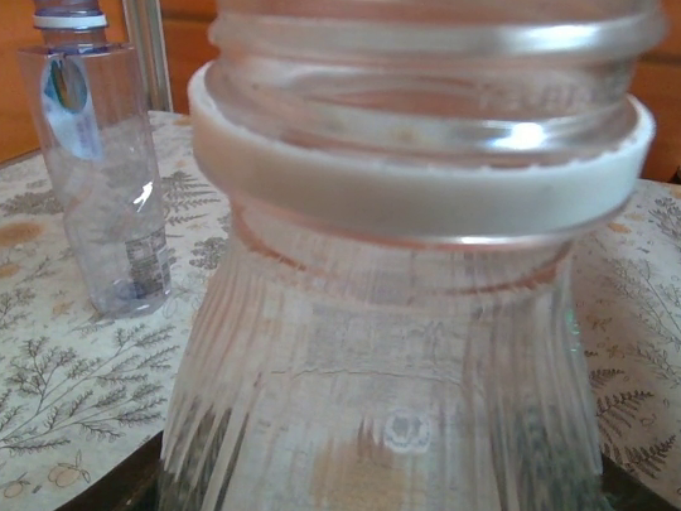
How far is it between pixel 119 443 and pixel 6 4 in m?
0.530

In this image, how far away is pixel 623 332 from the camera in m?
0.315

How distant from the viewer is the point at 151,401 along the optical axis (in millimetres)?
253

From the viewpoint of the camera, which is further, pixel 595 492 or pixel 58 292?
pixel 58 292

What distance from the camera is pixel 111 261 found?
0.939ft

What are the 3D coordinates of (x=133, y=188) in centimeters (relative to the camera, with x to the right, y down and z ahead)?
(-11.5, -3.7, 27.5)

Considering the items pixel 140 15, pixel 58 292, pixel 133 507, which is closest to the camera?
pixel 133 507

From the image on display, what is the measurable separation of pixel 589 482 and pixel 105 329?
0.293 m

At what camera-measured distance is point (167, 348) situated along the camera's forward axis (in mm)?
287

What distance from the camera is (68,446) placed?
0.750ft

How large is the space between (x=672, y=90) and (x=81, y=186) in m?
0.617

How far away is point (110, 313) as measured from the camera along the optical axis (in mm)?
306

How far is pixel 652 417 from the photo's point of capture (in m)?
0.254

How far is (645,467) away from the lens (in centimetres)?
22.7

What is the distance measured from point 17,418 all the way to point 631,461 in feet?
0.978

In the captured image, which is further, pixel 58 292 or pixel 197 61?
pixel 197 61

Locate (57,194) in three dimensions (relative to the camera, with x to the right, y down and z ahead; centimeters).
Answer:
(-15.6, -3.3, 27.4)
